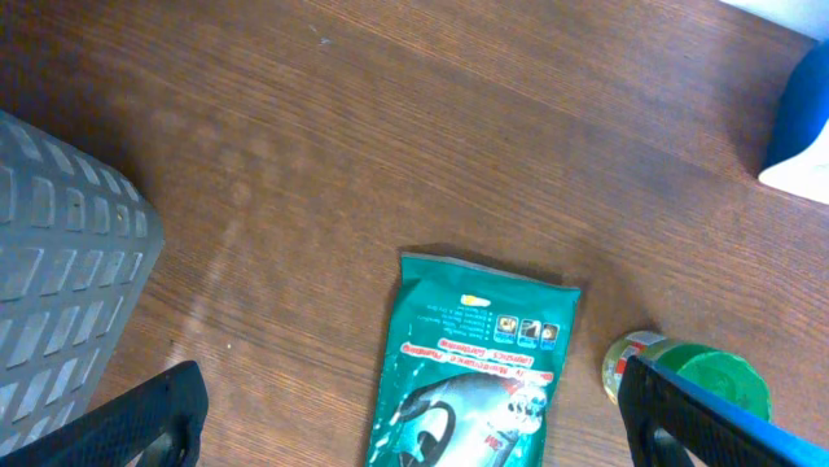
1. Give the distance from the end effector fingertips to the green-lidded jar. Reply in plain English.
25.0 cm away.
2. Give the distance from the end effector fingertips to the green packet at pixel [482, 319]. Reply in plain English.
22.4 cm away.
